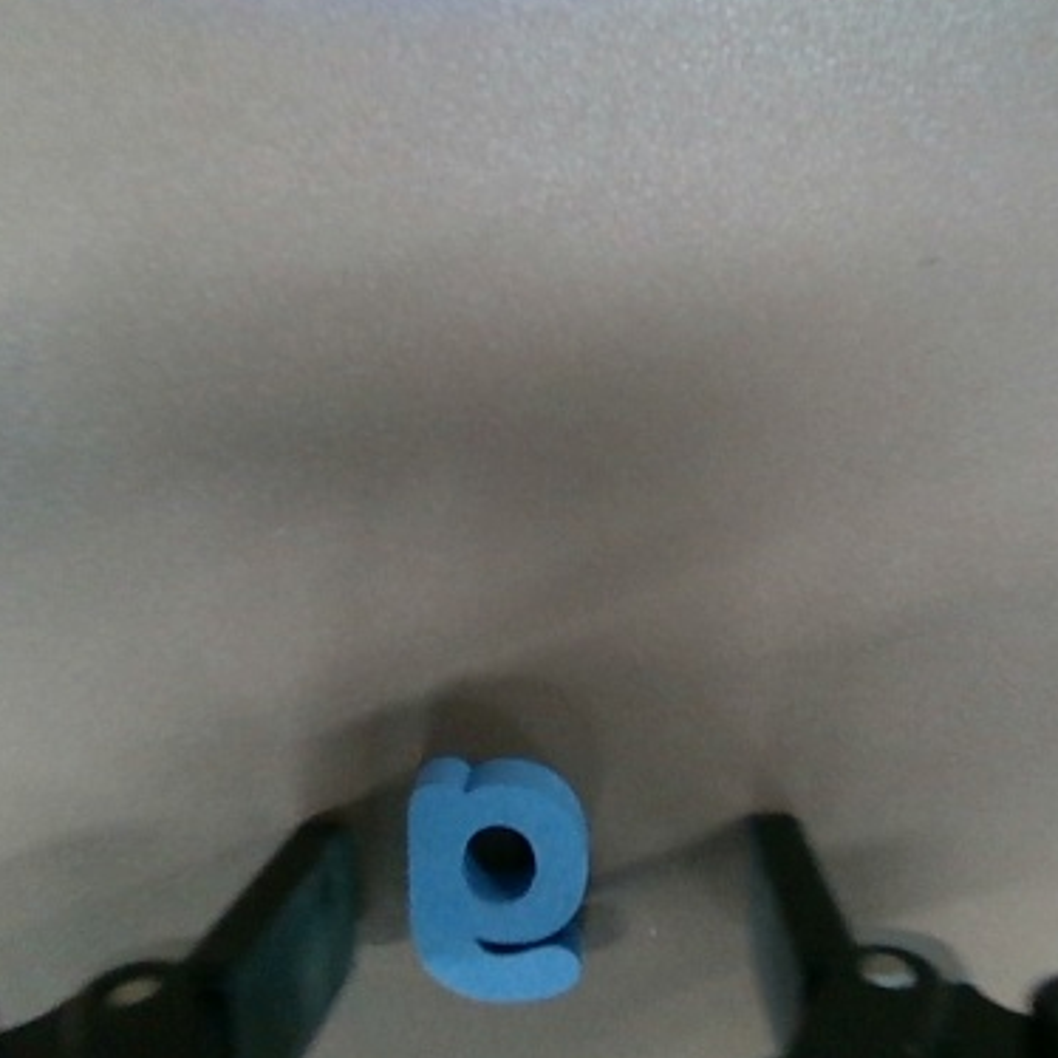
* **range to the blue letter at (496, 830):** 15 cm.
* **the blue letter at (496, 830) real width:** 2 cm.
